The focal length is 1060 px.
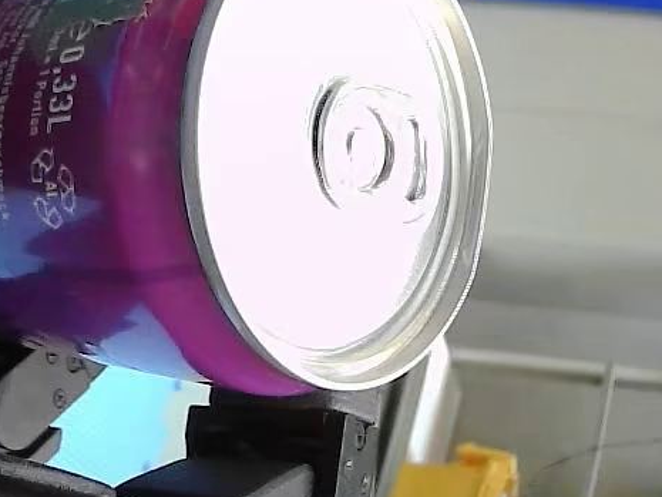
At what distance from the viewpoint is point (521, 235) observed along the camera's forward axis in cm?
136.7

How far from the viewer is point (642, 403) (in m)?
1.476

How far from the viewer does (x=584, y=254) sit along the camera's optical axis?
138.7 centimetres

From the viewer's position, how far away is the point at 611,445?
1.451 metres

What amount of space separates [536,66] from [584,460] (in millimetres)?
588

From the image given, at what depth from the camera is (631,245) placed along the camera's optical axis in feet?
4.539

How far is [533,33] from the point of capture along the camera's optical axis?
1.504 meters

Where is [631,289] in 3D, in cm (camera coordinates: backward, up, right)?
(-148.8, -6.3, 45.5)

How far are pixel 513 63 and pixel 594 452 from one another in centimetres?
58.0

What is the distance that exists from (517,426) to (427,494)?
218mm

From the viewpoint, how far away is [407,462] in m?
1.262

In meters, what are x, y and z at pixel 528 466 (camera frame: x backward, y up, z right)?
(-1.401, -0.309, 0.283)

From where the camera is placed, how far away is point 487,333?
1438mm

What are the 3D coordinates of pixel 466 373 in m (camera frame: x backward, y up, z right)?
(-1.423, -0.176, 0.190)

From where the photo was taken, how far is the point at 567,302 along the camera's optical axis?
4.908 feet
